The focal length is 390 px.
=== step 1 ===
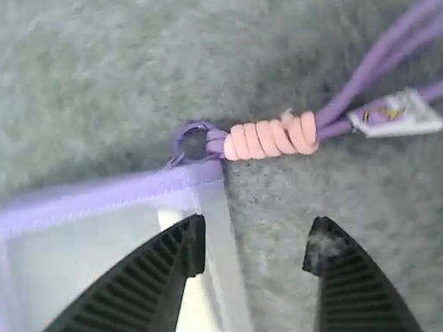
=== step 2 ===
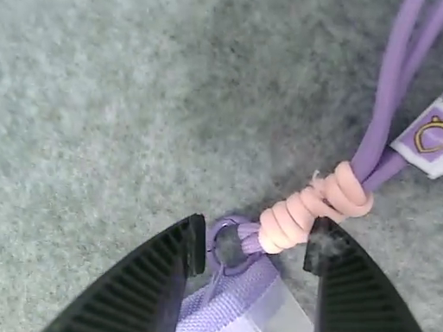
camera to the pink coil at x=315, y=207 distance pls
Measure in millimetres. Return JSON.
{"value_mm": 131}
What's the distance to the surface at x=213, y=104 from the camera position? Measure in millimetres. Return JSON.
{"value_mm": 151}
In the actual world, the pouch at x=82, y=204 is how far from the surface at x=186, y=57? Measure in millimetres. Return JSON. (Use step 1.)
{"value_mm": 83}
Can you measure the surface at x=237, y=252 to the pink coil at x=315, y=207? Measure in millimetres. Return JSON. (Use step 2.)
{"value_mm": 40}
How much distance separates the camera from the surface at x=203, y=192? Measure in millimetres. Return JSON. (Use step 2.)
{"value_mm": 157}
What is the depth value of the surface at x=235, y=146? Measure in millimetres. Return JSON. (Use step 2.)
{"value_mm": 150}
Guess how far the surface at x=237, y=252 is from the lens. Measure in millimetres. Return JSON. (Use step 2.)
{"value_mm": 155}
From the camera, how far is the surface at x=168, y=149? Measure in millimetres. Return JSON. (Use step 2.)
{"value_mm": 160}
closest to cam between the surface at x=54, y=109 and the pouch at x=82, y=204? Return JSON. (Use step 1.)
{"value": "pouch at x=82, y=204"}
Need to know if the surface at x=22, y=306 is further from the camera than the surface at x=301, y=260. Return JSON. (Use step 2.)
{"value": true}
